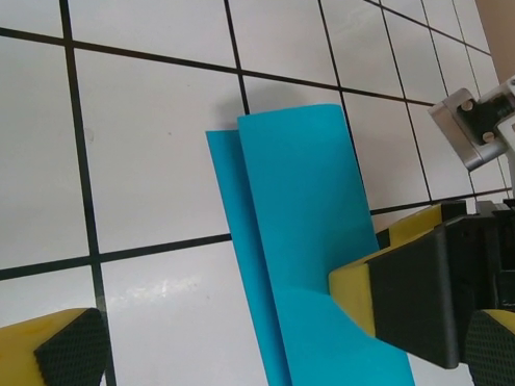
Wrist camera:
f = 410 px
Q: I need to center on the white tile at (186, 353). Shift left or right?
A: left
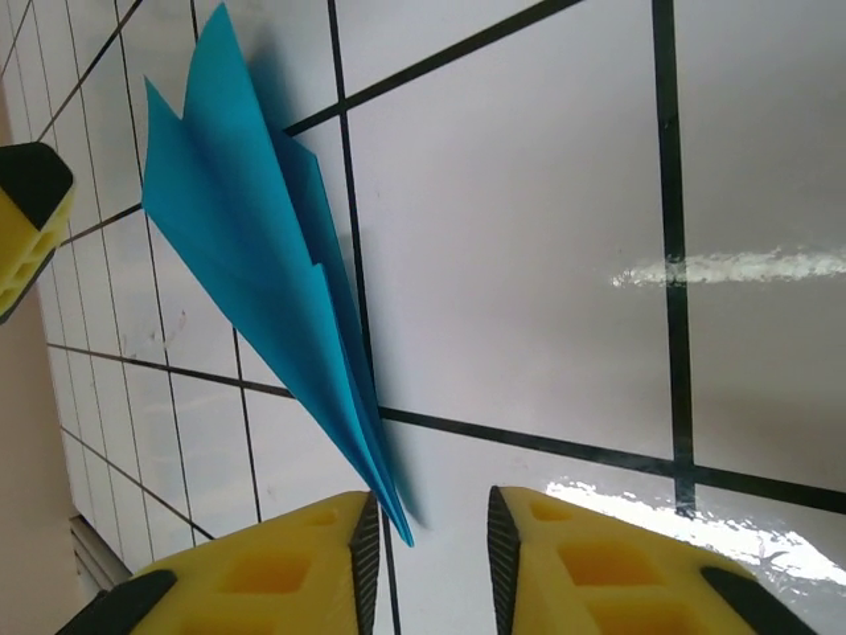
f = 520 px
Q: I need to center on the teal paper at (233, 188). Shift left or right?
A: left
